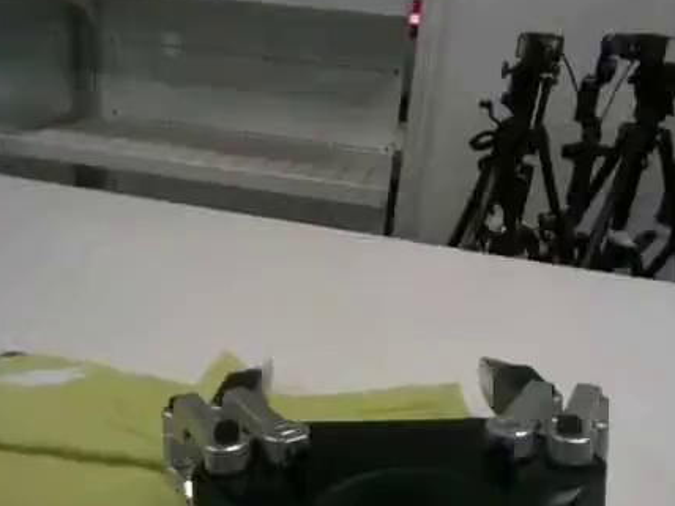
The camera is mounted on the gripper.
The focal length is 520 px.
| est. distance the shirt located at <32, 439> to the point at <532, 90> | 1046 millimetres |
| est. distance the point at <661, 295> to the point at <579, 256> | 646 millimetres |
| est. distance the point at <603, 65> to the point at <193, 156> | 900 millimetres |
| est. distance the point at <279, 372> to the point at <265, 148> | 1044 millimetres |
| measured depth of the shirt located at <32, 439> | 282 millimetres |
